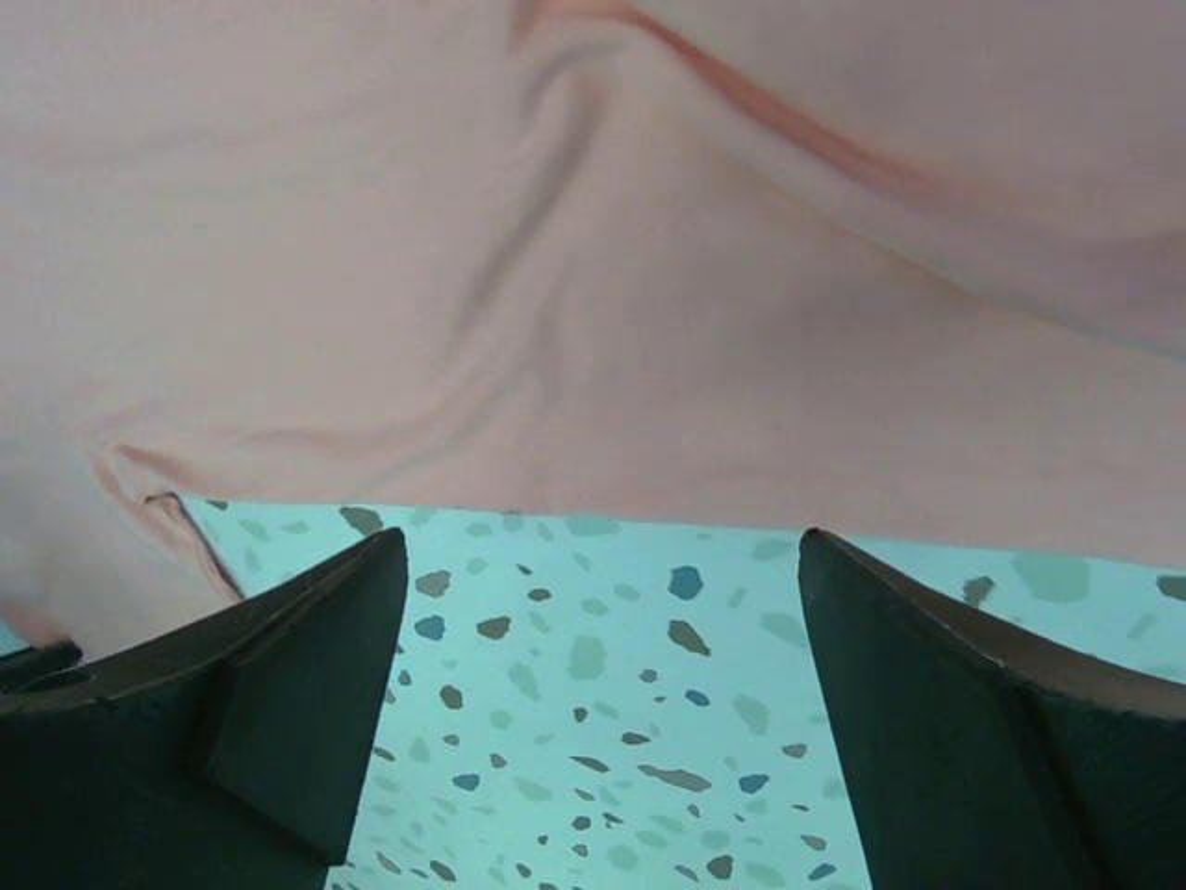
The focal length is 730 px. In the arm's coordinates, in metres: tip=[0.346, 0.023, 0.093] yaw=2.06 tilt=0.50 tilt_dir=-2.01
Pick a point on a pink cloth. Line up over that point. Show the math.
Pink cloth: pixel (701, 260)
Spot straight below the gripper: (692, 390)
Offset right in the image: about 0.001 m
Offset up in the image: about 0.039 m
Image right, in the arm's axes = (cos(yaw), sin(yaw)) = (cos(2.06), sin(2.06)) = (-0.470, 0.883)
Image up, in the arm's axes = (-sin(yaw), cos(yaw)) = (-0.883, -0.470)
Move = offset right * image right + offset up * image up = 0.001 * (-0.470, 0.883) + 0.039 * (-0.883, -0.470) = (-0.035, -0.017) m
New position = tip + move = (0.346, 0.023) + (-0.035, -0.017) = (0.311, 0.006) m
Distance to move = sqrt((-0.035)^2 + (-0.017)^2) = 0.039 m
Lined up to begin with (within 0.02 m)? 0.039 >= 0.02, so no
